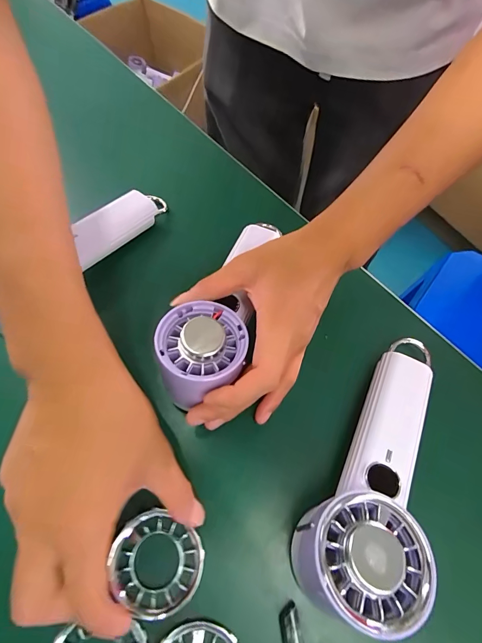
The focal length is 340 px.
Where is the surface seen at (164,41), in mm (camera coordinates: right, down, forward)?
(-289, -1056, 1293)

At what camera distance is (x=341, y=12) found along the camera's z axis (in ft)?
1.145

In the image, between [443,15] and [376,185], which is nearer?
[376,185]

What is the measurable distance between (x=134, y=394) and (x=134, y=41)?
1.524m

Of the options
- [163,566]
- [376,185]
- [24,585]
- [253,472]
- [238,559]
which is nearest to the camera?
[24,585]

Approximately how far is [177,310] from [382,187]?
17.9 cm

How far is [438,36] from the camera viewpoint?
1.187 ft

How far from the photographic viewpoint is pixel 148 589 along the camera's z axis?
0.220 metres

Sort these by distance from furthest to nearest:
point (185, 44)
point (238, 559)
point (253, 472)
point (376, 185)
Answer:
point (185, 44) > point (253, 472) > point (238, 559) > point (376, 185)

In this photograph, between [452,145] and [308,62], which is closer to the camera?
[452,145]

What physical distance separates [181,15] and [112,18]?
0.257m

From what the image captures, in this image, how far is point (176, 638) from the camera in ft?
0.687

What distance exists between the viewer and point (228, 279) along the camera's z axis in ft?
0.850

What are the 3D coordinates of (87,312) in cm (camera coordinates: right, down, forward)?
(-9.0, -0.5, 20.2)

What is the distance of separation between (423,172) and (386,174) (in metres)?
0.026

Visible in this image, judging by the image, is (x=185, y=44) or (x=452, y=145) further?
(x=185, y=44)

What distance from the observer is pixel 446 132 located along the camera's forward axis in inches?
9.61

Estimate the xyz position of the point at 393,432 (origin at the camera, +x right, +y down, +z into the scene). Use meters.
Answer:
(0.106, 0.077, 0.238)

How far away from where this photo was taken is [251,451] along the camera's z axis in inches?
14.75

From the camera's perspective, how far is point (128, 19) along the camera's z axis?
3.989 feet

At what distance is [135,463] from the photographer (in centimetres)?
19.5

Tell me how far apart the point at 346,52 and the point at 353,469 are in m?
0.423

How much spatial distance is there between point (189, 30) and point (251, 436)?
5.127 feet
